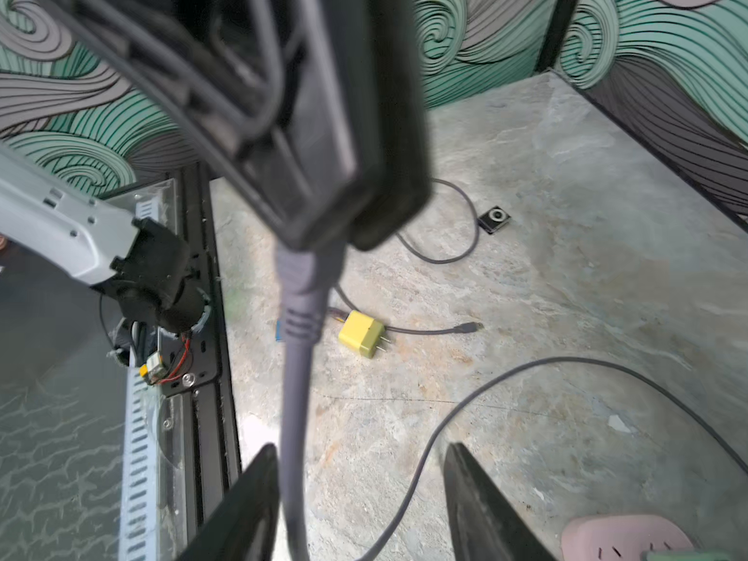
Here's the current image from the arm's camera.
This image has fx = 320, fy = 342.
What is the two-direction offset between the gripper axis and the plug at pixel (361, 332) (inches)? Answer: right: 0.2 in, down: 5.7 in
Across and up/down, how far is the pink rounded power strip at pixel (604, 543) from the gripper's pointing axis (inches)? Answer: right: 8.3 in, down: 8.8 in
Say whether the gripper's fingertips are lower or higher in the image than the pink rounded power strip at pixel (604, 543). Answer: higher
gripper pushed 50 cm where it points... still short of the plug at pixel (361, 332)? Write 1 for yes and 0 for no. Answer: 0
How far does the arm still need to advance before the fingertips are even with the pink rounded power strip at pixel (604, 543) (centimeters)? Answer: ~9.3 cm
